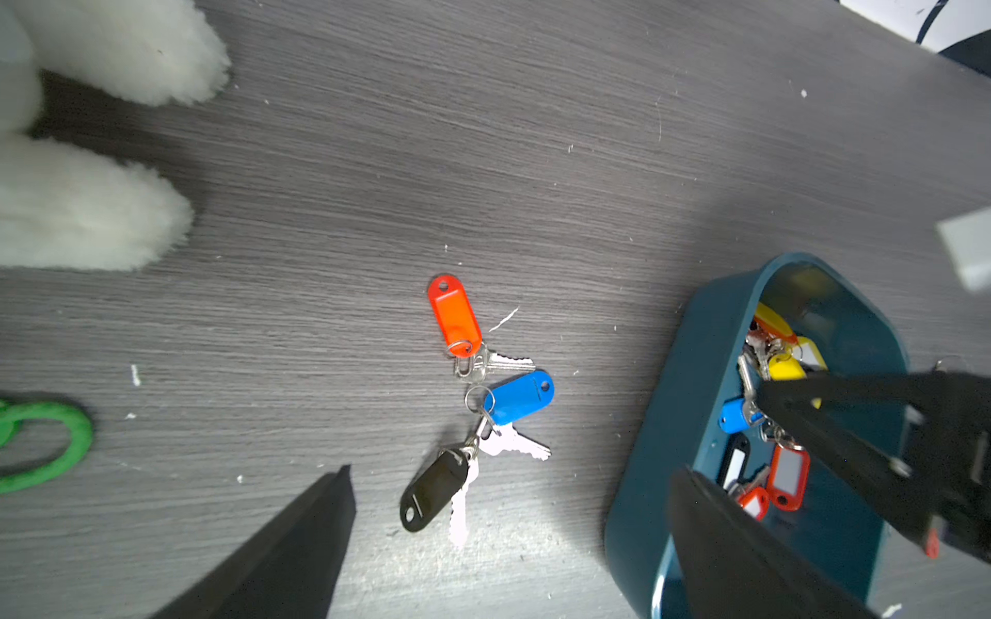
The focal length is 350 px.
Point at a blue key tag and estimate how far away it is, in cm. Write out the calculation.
Location: (524, 394)
Edges: (491, 411), (553, 382)
Span in the image = sqrt((553 - 491)**2 + (411 - 382)**2) = 68 px
True span ~ 4.6 cm
Distance = focal length * true span / span in the image = 350 * 4.6 / 68 = 23.7 cm
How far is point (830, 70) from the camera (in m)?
0.345
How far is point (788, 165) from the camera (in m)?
0.316
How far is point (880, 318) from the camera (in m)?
0.236
